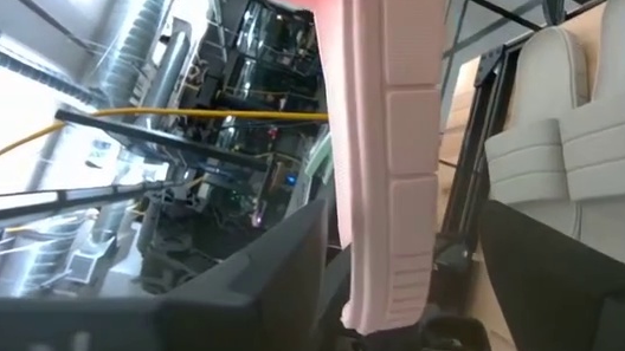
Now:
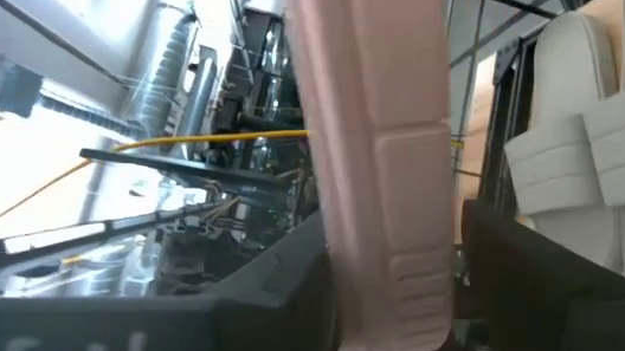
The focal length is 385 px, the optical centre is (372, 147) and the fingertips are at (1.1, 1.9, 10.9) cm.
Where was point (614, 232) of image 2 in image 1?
[576, 221]
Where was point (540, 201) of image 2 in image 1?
[514, 194]
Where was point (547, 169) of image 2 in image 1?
[522, 165]
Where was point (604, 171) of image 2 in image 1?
[572, 170]
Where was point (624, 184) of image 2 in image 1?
[588, 182]
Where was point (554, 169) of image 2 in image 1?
[528, 166]
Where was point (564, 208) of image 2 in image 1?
[535, 200]
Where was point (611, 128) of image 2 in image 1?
[581, 132]
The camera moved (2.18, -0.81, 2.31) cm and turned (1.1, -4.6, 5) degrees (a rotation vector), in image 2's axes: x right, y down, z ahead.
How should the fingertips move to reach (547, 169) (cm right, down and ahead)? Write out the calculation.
In image 1: (522, 165)
Lens distortion: small
Corrected for the turn = (522, 165) rotated by (-1.1, 4.6, -5) degrees = (560, 158)
Parallax in x = 560 - 547 = 13 px
Pixels from centre = 560 - 372 = 188 px
Depth = (focal length × move right - pixels from centre × move ahead) / parallax = (385 × 2.18 - 188 × 2.31) / 13 = (839.3 - 434.28) / 13 = 405.02 / 13 = 31.2 cm
Right of the camera = (x - centre x) × depth / focal length = (547 - 372) × 31.2 / 385 = 14.2 cm
Down from the camera = (y - centre y) × depth / focal length = (169 - 147) × 31.2 / 385 = 1.8 cm
Offset = (right, down, depth) - fingertips = (14.2, 1.8, 31.2) - (1.1, 1.9, 10.9) = (13.1, -0.1, 20.3) cm
If I closed now, would that point be between the fingertips? no
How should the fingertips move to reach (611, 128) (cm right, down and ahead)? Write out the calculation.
In image 1: (581, 132)
Lens distortion: small
Corrected for the turn = (581, 132) rotated by (-1.1, 4.6, -5) degrees = (621, 118)
Parallax in x = 621 - 611 = 10 px
Pixels from centre = 621 - 372 = 249 px
Depth = (focal length × move right - pixels from centre × move ahead) / parallax = (385 × 2.18 - 249 × 2.31) / 10 = (839.3 - 575.19) / 10 = 264.11 / 10 = 26.4 cm
Right of the camera ≈ 16.6 cm
Down from the camera ≈ -1.3 cm
Offset = (right, down, depth) - fingertips = (16.6, -1.3, 26.4) - (1.1, 1.9, 10.9) = (15.5, -3.2, 15.5) cm
If I closed now, would that point be between the fingertips? no
